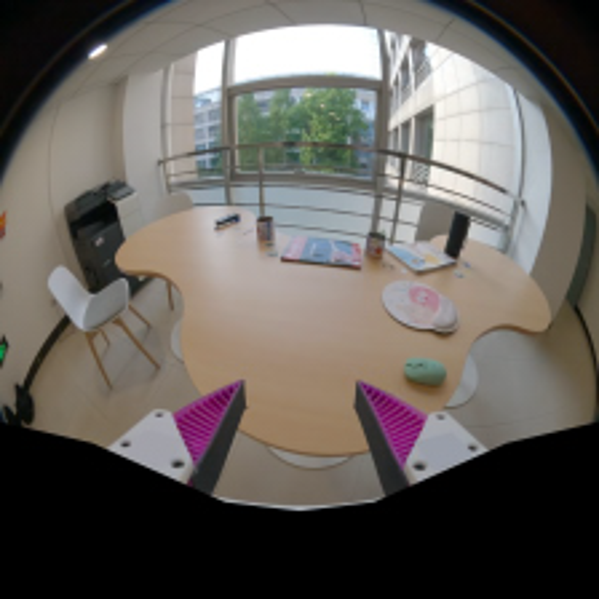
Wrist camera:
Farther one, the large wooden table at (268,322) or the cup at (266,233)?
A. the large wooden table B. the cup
B
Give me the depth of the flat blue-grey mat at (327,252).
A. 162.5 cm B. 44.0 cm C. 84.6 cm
C
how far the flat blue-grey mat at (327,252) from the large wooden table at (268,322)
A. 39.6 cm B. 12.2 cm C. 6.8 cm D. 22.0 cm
A
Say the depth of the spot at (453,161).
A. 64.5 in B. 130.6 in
A
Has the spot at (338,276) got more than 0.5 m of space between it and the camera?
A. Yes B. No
A
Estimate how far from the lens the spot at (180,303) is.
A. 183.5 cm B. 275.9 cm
A
